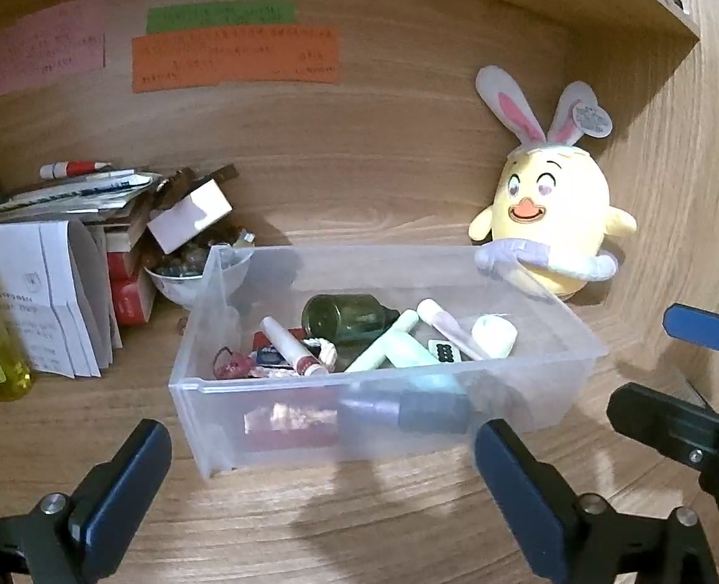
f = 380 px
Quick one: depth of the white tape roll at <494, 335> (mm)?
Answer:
300 mm.
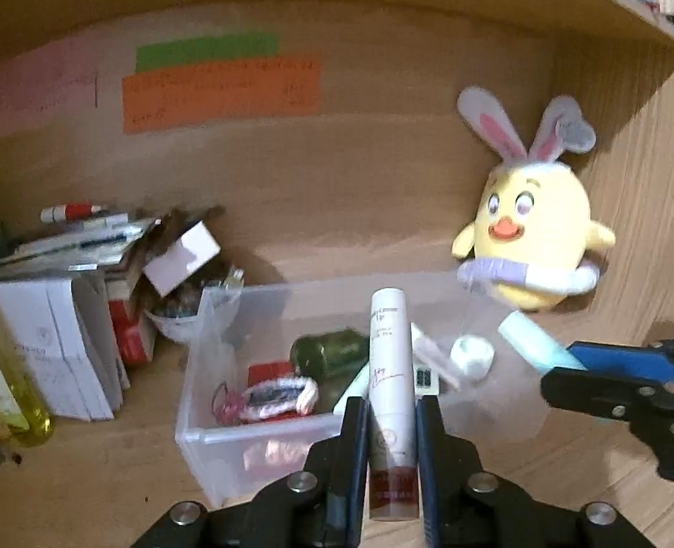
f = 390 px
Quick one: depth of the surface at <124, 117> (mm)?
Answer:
327 mm.
